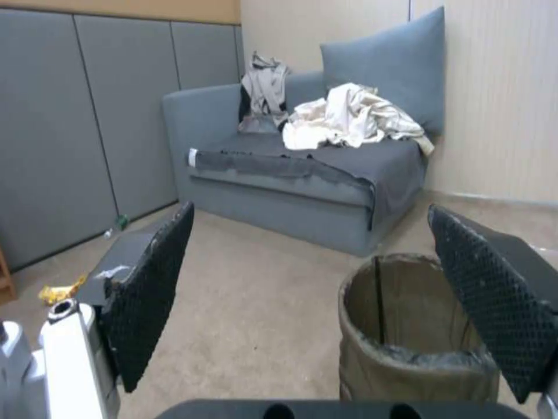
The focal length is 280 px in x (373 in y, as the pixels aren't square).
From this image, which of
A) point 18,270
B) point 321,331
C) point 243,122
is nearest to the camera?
point 321,331

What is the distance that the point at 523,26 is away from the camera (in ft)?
3.993

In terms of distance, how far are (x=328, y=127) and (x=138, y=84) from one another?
1194mm

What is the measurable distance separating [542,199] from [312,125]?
1097 mm

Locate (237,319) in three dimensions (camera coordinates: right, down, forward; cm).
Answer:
(-13.2, 25.8, 91.8)

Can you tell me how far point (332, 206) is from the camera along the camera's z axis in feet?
3.790

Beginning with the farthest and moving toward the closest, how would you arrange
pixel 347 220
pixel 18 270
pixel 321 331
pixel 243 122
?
pixel 243 122 → pixel 18 270 → pixel 347 220 → pixel 321 331

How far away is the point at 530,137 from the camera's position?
4.212 ft

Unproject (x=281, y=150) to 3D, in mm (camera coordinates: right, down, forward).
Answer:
(13, -226, 1382)

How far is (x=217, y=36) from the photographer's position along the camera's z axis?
2110mm

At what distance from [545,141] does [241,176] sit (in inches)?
54.99

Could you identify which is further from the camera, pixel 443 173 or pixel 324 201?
pixel 443 173

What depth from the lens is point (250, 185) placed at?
57.39 inches

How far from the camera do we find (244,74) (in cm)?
228.1

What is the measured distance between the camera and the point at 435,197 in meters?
1.526

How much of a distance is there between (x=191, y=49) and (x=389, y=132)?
4.640 feet

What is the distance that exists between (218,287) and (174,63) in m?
1.338

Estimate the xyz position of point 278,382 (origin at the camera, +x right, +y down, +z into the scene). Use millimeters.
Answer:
(-1, 316, 706)

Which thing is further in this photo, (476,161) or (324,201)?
(476,161)

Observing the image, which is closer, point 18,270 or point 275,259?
point 275,259

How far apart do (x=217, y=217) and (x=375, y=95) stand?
1006mm

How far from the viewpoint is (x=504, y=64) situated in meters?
1.283

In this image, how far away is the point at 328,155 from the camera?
3.991 feet
